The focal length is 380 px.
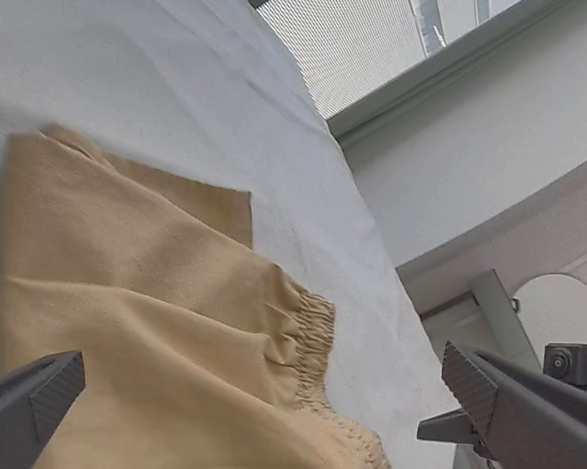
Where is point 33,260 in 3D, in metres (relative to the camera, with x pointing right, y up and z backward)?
(-0.103, -0.014, -0.135)

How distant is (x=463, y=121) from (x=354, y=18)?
2.802 ft

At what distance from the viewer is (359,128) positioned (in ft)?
6.822

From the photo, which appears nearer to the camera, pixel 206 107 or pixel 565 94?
pixel 206 107

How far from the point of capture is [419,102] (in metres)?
2.016

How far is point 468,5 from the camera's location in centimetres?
166.7

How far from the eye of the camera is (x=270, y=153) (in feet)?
1.812

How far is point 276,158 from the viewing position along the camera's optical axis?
1.868 ft

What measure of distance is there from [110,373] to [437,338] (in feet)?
8.502

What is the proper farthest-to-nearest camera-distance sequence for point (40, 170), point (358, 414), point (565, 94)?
point (565, 94) → point (358, 414) → point (40, 170)

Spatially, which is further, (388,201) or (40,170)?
(388,201)

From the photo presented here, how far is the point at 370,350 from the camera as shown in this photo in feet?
1.780

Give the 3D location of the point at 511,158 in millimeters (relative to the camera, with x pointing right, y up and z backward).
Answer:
(1142, 357, -1843)

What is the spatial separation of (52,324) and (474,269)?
2.451m

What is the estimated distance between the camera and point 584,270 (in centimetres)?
223.5

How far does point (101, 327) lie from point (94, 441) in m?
0.044

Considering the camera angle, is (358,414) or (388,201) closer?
(358,414)

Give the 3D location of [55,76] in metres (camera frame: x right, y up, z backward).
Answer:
(-0.155, 0.099, -0.208)

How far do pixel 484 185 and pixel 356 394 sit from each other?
1.778 meters

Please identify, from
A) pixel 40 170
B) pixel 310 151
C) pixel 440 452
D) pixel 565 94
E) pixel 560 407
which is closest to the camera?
pixel 560 407

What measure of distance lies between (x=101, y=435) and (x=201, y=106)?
35.5 cm

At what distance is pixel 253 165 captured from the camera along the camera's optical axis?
0.469 metres

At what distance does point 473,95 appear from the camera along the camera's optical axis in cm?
192.0
